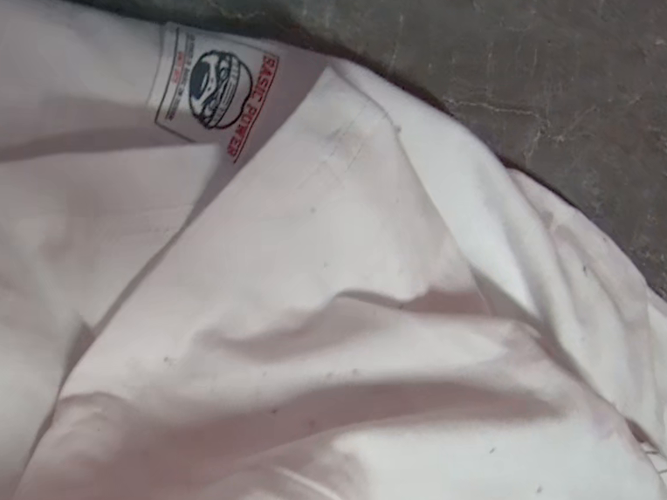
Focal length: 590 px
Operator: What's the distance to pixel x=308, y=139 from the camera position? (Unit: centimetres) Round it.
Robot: 19 centimetres
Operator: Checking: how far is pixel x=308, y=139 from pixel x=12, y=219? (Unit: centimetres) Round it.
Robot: 9 centimetres
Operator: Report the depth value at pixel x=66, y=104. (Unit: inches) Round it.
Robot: 7 inches
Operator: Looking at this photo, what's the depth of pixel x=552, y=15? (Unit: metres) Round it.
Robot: 0.30 metres
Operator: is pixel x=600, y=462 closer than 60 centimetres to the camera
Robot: yes
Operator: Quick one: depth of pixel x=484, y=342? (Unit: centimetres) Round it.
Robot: 23 centimetres
